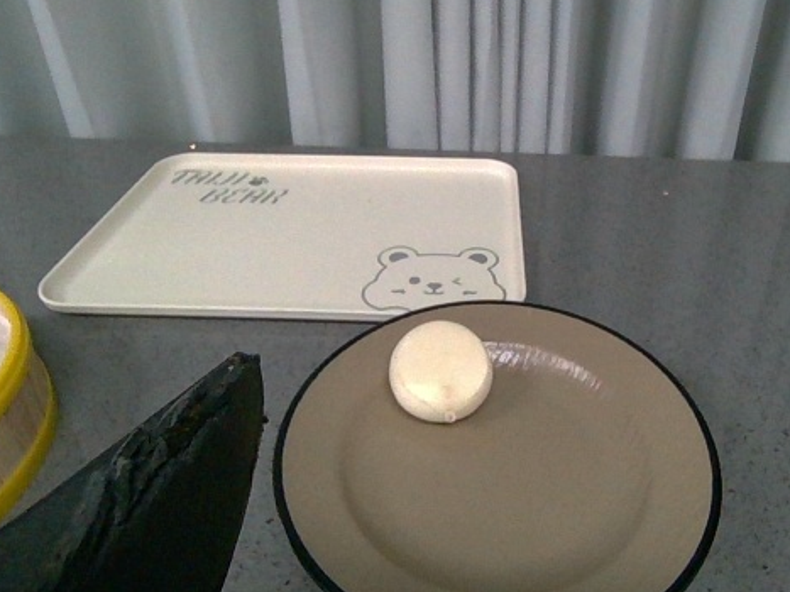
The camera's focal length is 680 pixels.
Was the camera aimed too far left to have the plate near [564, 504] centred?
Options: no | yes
yes
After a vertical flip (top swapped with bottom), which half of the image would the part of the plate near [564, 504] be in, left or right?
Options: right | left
right
